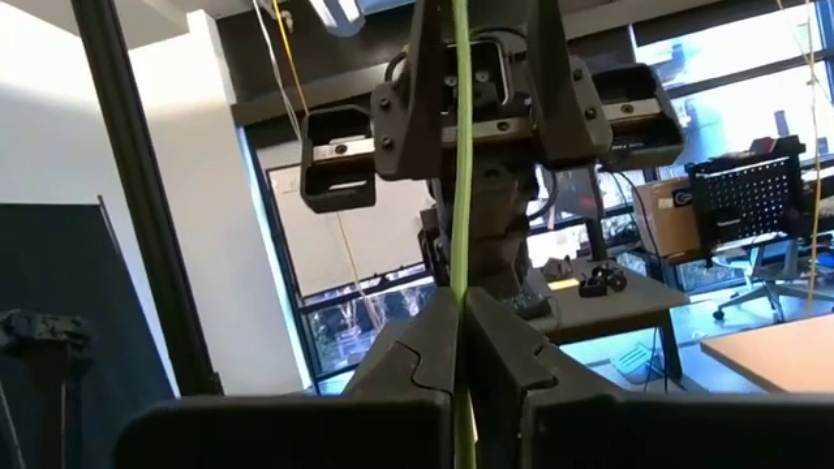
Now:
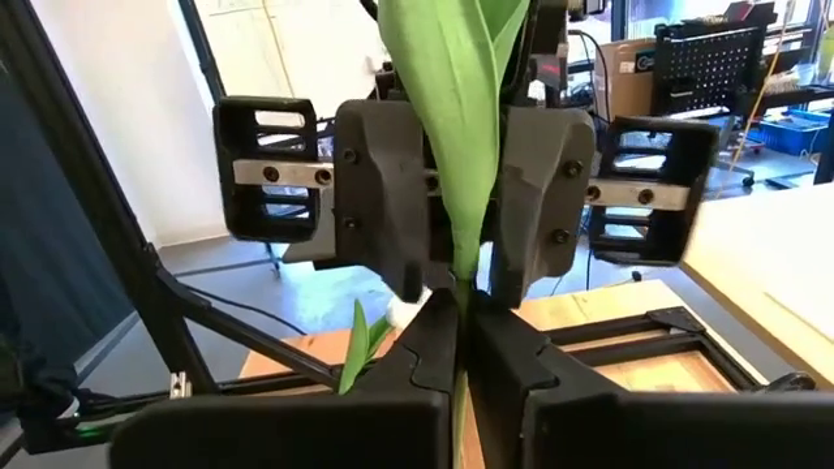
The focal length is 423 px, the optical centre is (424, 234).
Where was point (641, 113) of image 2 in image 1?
[691, 245]
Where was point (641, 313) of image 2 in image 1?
hidden
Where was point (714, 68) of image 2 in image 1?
[756, 196]
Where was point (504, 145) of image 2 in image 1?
moved
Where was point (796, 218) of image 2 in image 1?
out of view
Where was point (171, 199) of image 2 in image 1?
[231, 357]
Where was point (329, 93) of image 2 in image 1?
[382, 249]
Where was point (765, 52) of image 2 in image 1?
[806, 179]
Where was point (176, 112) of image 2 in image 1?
[246, 275]
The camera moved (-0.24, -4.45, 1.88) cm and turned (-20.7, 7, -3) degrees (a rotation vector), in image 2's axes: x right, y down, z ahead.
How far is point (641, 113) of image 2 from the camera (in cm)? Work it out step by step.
Same point in image 1: (691, 245)
Lens distortion: small
Without the rotation = (691, 245) rotated by (20.7, -7, 3) degrees = (637, 104)
Shift in y = 104 − 113 = -9 px, too small to triangulate
Depth ≈ 215.9 cm
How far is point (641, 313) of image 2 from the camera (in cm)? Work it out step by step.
Same point in image 1: hidden, so can't triangulate
Depth ≈ 69.8 cm
